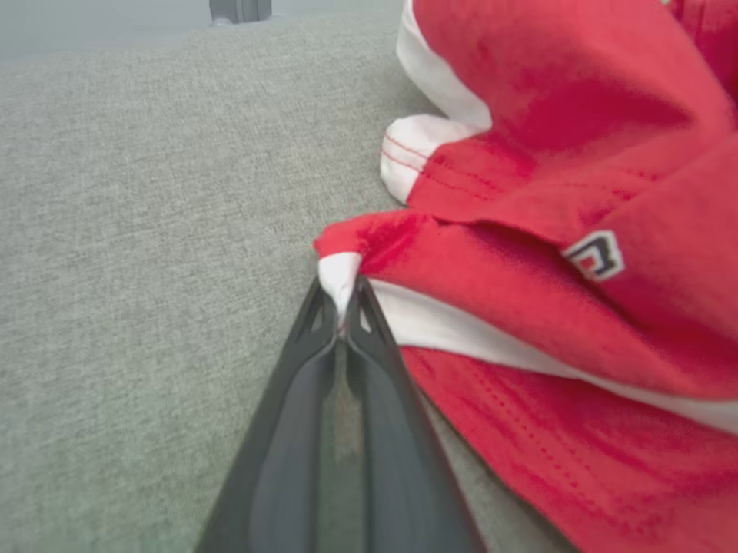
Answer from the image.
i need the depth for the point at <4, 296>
0.09 metres.

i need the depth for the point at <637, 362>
0.07 metres.

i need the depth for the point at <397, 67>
0.18 metres.

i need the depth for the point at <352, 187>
0.13 metres.

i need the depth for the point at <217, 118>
0.14 metres.

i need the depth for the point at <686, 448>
0.08 metres.

